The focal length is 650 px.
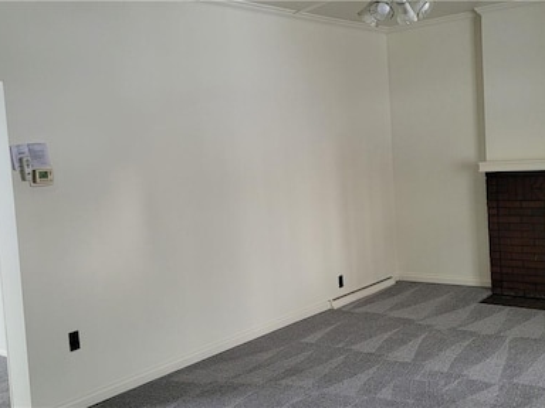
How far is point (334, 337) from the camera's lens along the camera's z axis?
4.68m

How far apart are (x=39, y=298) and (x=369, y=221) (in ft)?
11.2

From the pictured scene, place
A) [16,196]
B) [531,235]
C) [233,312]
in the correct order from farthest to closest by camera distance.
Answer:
[531,235], [233,312], [16,196]

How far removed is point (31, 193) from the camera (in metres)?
3.42

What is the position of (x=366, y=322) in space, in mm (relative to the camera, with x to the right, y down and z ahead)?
(733, 920, 5039)

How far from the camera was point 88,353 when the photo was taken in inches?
146

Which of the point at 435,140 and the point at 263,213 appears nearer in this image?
the point at 263,213

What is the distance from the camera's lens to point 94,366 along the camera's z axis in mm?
3736

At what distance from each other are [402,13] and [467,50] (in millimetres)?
1939

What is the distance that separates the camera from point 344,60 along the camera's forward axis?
227 inches

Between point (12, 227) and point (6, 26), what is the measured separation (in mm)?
1029

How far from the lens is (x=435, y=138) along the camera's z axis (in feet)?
20.0

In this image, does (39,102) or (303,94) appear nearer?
(39,102)

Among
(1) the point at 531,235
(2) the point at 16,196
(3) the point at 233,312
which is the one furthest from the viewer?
(1) the point at 531,235

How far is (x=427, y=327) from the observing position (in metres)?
4.78

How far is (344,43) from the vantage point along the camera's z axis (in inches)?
227

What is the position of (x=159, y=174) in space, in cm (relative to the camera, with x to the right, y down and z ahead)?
(-71, -18, 409)

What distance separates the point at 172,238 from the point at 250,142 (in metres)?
1.03

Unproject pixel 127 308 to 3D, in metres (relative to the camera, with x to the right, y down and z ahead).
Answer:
(-0.87, 0.63, 3.90)

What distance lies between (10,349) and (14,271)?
450 mm

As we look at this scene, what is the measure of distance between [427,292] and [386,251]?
647 millimetres

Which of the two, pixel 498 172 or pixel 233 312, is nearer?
pixel 233 312

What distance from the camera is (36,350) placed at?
3.45 m
